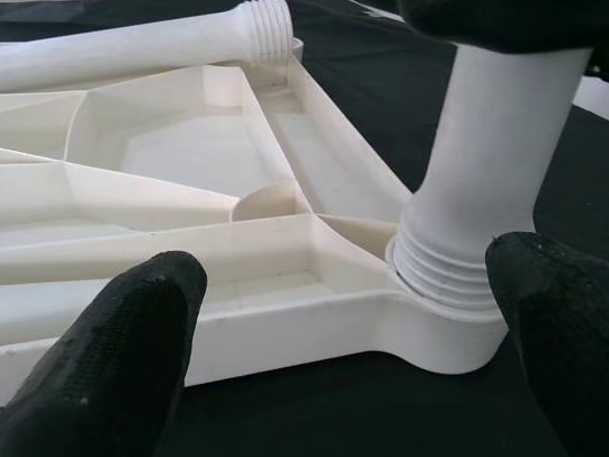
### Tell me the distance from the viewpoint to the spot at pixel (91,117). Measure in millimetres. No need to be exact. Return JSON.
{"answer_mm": 291}

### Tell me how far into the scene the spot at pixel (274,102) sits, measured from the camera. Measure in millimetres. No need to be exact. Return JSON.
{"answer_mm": 368}

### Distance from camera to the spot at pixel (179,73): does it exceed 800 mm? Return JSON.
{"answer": false}

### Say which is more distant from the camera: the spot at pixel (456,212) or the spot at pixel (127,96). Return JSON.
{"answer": "spot at pixel (127,96)"}

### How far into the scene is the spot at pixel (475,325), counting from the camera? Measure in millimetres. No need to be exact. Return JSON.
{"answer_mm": 147}

